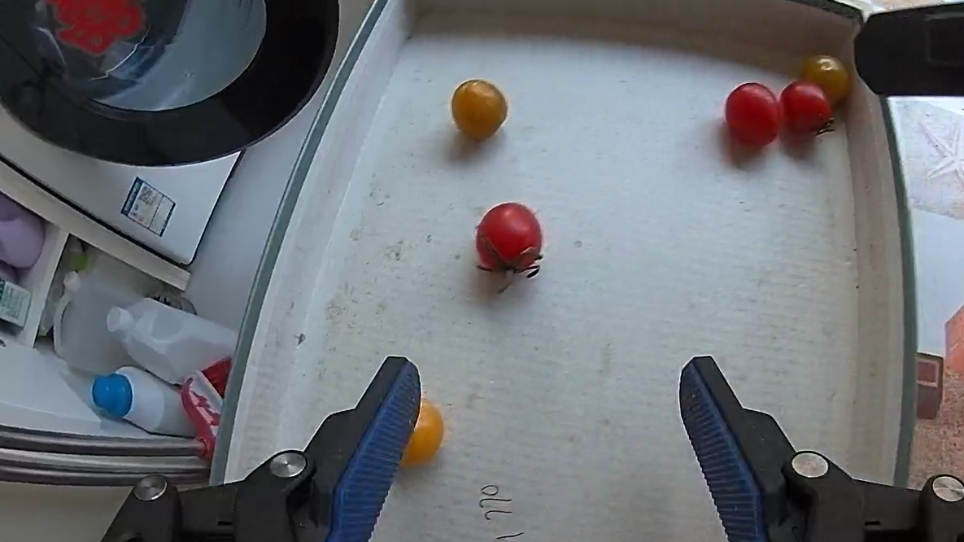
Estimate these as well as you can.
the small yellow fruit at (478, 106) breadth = 0.9 inches
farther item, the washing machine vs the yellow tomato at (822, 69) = the washing machine
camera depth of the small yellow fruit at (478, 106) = 7.0 inches
